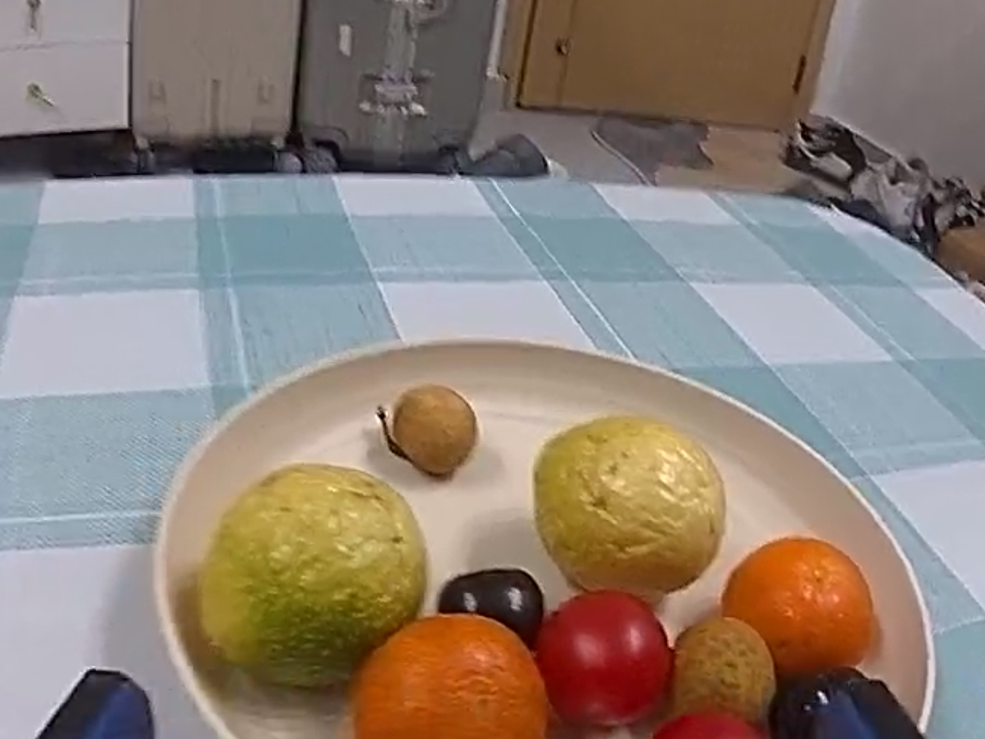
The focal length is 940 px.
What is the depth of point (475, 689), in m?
0.17
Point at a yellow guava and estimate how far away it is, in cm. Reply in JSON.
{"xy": [628, 505], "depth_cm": 21.9}
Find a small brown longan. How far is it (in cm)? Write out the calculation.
Location: (435, 429)
Opposite edges: (398, 395), (466, 463)
Apparent size = √((466 − 398)² + (463 − 395)²) = 96 px
Real size ≈ 2.8 cm
Depth = focal length × real size / apparent size = 940 × 2.8 / 96 = 27.4 cm
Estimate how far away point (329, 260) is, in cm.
39.9
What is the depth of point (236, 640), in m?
0.18
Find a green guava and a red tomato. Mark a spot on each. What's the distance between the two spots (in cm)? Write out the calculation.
Green guava: pixel (313, 574), depth ≈ 18.3 cm
Red tomato: pixel (605, 657), depth ≈ 19.8 cm
Gap across the image ≈ 6.4 cm
Depth gap = 19.8 − 18.3 = 1.5 cm
Straight-line distance = √(gap across the image² + depth gap²) = √(6.4² + 1.5²) = 6.6 cm
